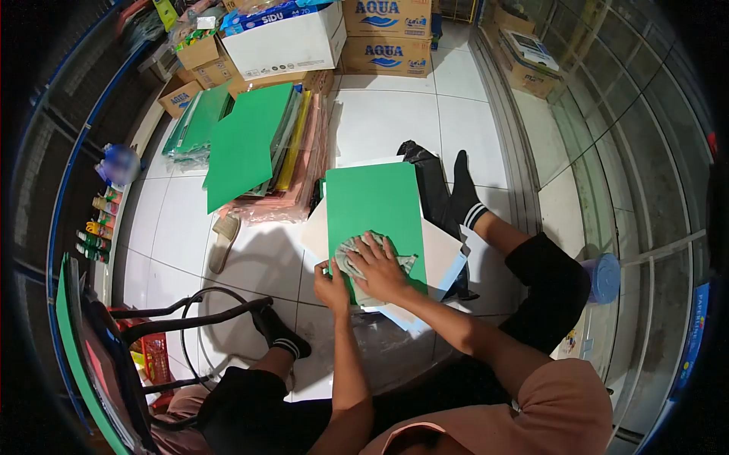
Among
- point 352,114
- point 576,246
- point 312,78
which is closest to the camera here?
point 576,246

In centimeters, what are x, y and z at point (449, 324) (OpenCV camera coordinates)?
(14.7, 19.2, 37.0)

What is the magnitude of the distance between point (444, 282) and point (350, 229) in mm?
248

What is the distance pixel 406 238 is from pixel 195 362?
0.84 m

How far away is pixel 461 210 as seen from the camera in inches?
23.57

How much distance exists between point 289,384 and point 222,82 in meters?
1.21

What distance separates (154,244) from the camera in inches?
29.31

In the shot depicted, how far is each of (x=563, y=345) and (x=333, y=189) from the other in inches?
28.81

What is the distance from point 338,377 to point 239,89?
0.92 m

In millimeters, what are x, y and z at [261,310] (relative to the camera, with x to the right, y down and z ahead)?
(-297, 260, 570)

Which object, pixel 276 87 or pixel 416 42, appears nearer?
pixel 276 87

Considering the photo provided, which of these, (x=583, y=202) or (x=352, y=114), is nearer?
(x=583, y=202)

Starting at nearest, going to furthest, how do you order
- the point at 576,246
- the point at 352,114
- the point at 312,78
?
the point at 576,246
the point at 312,78
the point at 352,114

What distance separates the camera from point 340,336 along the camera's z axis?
1.311 feet

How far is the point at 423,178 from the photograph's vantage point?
2.116ft

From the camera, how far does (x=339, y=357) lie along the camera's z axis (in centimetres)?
37.2

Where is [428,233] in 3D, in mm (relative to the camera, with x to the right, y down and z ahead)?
(139, 37, 524)

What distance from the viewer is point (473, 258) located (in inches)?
23.92

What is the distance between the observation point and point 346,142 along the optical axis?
764 millimetres

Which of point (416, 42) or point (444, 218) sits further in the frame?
point (416, 42)

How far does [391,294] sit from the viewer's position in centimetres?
43.5

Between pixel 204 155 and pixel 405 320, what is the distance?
86.8cm

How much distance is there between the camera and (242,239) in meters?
0.69
